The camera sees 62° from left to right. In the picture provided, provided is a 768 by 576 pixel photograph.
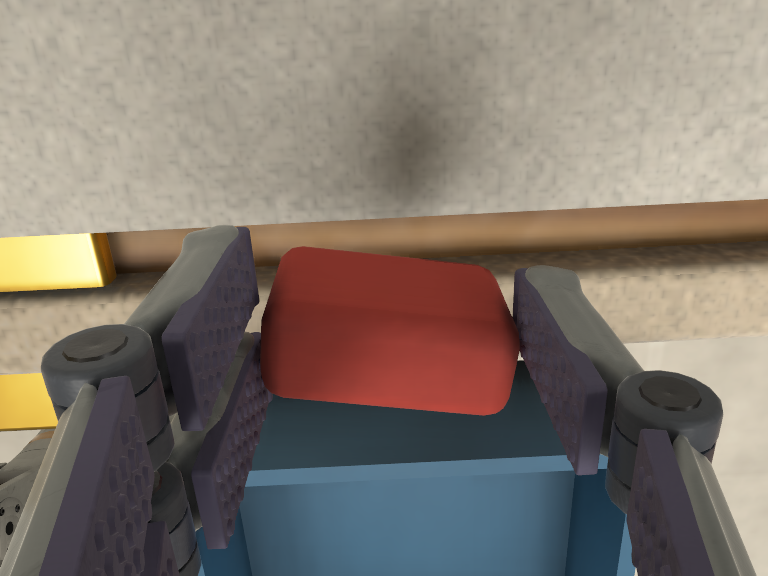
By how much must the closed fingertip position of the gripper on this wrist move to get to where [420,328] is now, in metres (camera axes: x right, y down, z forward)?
(0.007, -0.004, 0.001)

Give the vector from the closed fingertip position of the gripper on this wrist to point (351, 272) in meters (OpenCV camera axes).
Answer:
(-0.009, -0.016, 0.017)

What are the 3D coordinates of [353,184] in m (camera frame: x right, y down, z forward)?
(-0.010, -0.033, 0.207)

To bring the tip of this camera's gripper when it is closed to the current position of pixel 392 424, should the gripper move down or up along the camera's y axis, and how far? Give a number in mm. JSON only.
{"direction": "down", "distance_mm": 33}

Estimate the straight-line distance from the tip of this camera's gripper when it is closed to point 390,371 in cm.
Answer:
0.6

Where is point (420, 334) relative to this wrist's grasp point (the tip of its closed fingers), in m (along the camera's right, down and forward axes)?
(0.006, -0.003, 0.000)

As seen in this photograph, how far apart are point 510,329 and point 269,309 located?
51mm

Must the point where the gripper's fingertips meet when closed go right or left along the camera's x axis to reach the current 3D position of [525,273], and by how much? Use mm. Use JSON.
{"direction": "right", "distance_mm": 30}

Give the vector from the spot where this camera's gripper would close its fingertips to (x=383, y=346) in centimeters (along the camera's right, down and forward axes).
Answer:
(-0.1, 0.0, 0.0)

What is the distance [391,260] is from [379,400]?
3.7 cm

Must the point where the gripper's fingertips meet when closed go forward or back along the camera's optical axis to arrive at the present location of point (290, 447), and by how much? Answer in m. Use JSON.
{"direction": "forward", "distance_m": 0.072}

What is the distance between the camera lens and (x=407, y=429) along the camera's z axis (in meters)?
0.209

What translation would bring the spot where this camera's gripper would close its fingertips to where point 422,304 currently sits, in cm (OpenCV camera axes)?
(0.7, -0.9, 0.6)

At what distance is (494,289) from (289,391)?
0.175ft

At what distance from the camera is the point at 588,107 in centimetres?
19.8

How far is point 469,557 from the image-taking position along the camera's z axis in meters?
0.279

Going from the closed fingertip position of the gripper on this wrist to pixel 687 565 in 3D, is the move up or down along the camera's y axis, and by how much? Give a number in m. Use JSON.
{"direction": "down", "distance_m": 0.018}

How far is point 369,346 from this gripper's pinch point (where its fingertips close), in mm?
4

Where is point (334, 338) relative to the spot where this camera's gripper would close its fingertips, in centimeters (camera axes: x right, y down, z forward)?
(-1.1, -0.2, -0.1)

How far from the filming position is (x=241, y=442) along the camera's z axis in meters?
0.126
